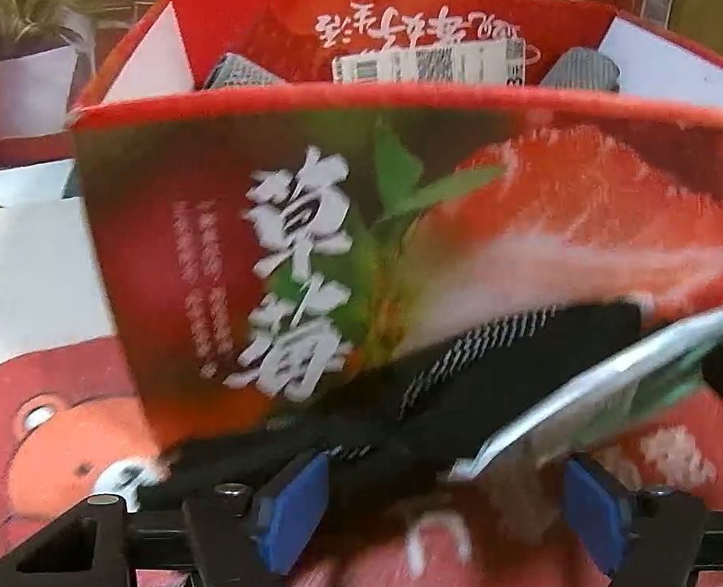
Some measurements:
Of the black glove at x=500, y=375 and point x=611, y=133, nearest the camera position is point x=611, y=133.
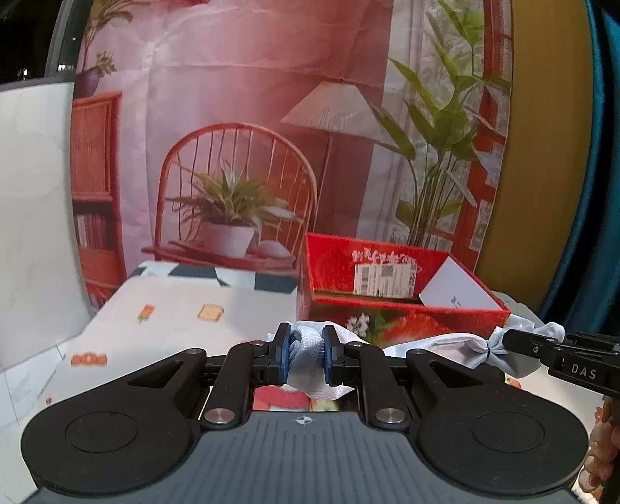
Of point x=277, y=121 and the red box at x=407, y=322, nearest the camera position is the red box at x=407, y=322.
